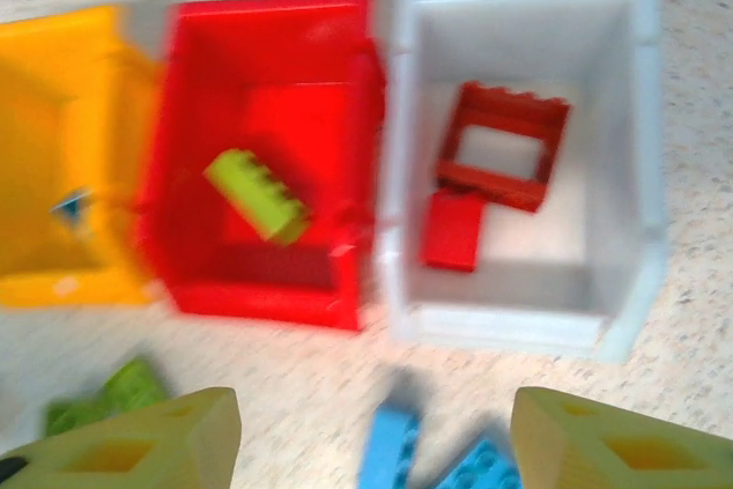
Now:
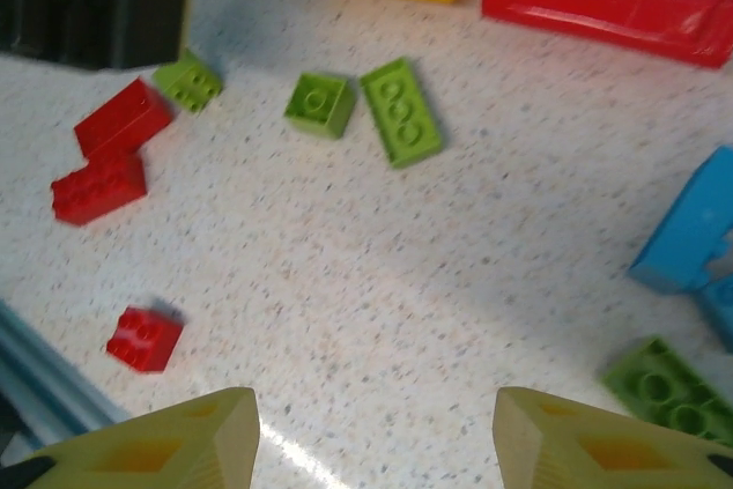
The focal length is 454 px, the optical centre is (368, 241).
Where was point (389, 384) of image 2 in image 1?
out of view
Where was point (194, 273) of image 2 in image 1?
out of view
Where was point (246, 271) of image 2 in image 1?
out of view
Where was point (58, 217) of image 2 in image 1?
out of view
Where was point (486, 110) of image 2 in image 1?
[216, 383]
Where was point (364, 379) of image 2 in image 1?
out of view
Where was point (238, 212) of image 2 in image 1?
out of view
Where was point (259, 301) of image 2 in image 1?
out of view
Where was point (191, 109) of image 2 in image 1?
out of view
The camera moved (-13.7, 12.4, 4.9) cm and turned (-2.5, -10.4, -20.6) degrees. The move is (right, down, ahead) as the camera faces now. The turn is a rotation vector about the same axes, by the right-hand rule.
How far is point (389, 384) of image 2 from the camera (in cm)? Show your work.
Same point in image 1: out of view, so can't triangulate
Estimated depth: about 24.1 cm
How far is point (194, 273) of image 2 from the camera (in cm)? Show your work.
Same point in image 1: out of view, so can't triangulate
Estimated depth: about 29.3 cm
